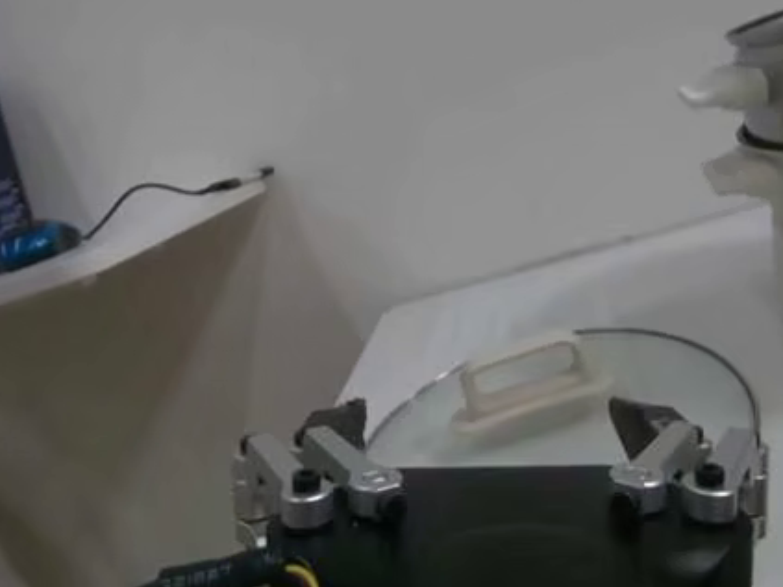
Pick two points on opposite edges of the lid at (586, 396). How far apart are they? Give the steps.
Actual size ≈ 26.3 cm
Opposite edges: (411, 399), (747, 394)
Size in pixels = √((747 - 411)² + (399 - 394)²) = 336 px
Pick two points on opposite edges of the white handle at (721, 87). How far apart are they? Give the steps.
Actual size ≈ 5.4 cm
Opposite edges: (680, 87), (767, 87)
Size in pixels = 767 - 680 = 87 px
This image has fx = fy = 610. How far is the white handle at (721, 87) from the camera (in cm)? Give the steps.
Distance from the camera = focal length × actual size / size in pixels = 610 × 5.4 / 87 = 37.9 cm
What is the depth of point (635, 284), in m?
0.62
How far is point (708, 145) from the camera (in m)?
0.71
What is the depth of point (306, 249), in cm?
79.8
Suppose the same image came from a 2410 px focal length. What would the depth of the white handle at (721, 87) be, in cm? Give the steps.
Distance from the camera = focal length × actual size / size in pixels = 2410 × 5.4 / 87 = 149.6 cm
